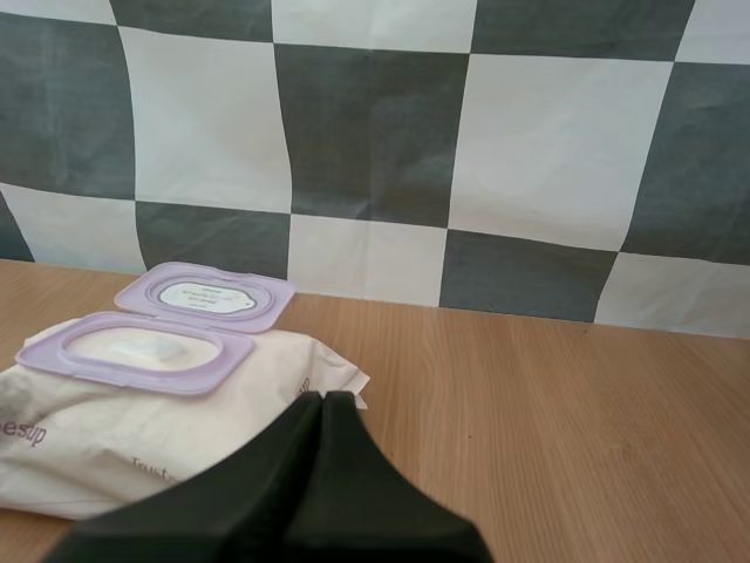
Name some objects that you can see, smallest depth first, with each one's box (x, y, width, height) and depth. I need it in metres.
- white wet wipes pack: [0, 326, 369, 192]; 0.214 m
- black and white checkered cloth: [0, 0, 750, 337]; 0.384 m

